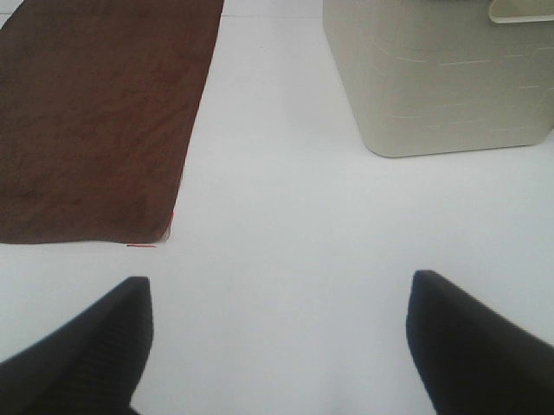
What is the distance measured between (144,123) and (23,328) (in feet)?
0.743

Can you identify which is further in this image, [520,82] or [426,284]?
[520,82]

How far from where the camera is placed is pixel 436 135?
41.4cm

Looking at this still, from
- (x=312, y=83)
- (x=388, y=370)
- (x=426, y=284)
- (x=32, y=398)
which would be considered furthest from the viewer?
(x=312, y=83)

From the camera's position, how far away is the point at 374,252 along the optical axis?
0.370 m

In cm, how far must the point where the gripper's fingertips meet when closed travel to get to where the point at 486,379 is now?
5.5

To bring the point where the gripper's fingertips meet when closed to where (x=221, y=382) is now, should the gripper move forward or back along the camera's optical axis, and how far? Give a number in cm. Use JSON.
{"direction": "forward", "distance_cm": 18.6}

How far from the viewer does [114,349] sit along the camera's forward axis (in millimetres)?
95

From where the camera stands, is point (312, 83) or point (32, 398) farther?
point (312, 83)

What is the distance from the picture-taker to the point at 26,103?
1.584 feet

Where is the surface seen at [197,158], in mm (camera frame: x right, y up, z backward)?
(-81, 35, -444)

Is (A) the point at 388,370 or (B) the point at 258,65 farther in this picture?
(B) the point at 258,65

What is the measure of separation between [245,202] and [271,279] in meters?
0.084

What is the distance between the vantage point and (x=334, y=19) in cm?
51.4

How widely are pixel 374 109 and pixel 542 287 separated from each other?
203 millimetres

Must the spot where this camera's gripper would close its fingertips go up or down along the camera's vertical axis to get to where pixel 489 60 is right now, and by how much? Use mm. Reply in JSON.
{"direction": "up", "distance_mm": 136}

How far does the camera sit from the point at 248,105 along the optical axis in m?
0.494

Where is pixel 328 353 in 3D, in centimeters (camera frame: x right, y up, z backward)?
(3.7, -11.7, -31.7)

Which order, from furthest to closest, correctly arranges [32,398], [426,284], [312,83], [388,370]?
[312,83], [388,370], [426,284], [32,398]

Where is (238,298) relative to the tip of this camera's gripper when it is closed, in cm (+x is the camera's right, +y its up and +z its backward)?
(-3.1, -5.4, -22.5)

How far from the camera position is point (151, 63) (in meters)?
0.529

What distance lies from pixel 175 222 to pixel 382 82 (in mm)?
222

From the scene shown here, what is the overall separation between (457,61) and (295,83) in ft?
0.708

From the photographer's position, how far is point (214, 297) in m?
0.347

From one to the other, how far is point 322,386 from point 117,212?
0.229 meters

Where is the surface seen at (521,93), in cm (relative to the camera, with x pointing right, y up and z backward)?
(21.2, 8.6, -38.0)

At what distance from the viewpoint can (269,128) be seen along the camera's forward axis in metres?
0.471
